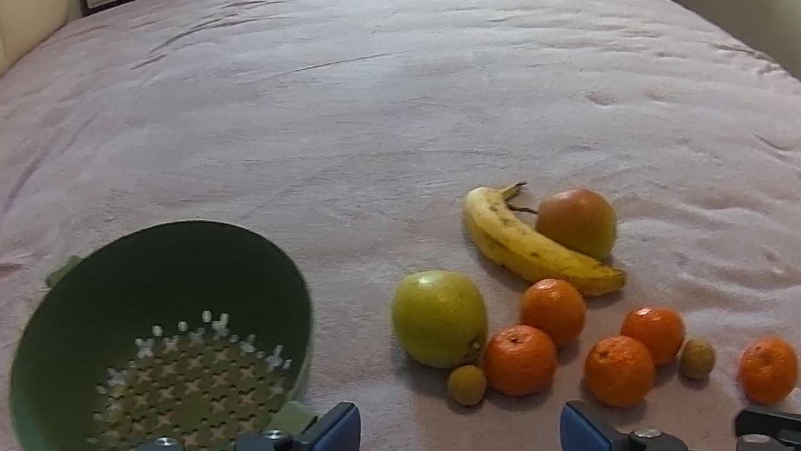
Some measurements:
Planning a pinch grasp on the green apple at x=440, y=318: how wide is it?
6.1 centimetres
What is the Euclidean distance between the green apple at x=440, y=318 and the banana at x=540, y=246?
10.8 centimetres
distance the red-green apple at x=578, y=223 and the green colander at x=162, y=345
32.5 centimetres
